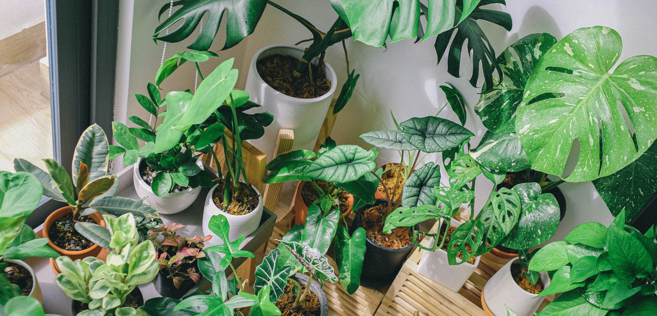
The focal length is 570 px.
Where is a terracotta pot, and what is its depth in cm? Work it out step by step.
Pixel: (304, 208)
Opposite edges: (292, 206), (353, 207)
Size in pixels = √((353 - 292)² + (207 - 206)²) = 61 px
Actual size ≈ 13.3 cm
Distance from the camera = focal length · actual size / size in pixels = 570 · 13.3 / 61 = 124.3 cm
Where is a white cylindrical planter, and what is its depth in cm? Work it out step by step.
Pixel: (289, 105)
Opposite edges: (271, 46), (302, 149)
Size in pixels = √((302 - 271)² + (149 - 46)²) = 108 px
Actual size ≈ 21.2 cm
Distance from the camera = focal length · actual size / size in pixels = 570 · 21.2 / 108 = 111.9 cm
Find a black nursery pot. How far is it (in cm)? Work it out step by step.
Pixel: (380, 256)
Opposite edges: (367, 204), (386, 284)
Size in pixels = √((386 - 367)² + (284 - 204)²) = 82 px
Actual size ≈ 17.5 cm
Distance from the camera = focal length · actual size / size in pixels = 570 · 17.5 / 82 = 121.6 cm
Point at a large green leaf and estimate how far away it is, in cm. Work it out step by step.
Pixel: (511, 83)
Opposite edges: (486, 133), (536, 34)
Size in pixels = √((536 - 486)² + (133 - 34)²) = 111 px
Actual size ≈ 20.5 cm
Distance from the camera = focal length · actual size / size in pixels = 570 · 20.5 / 111 = 105.3 cm
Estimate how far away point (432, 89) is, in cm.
123.9
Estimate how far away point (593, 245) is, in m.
0.916
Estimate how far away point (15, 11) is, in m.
0.966
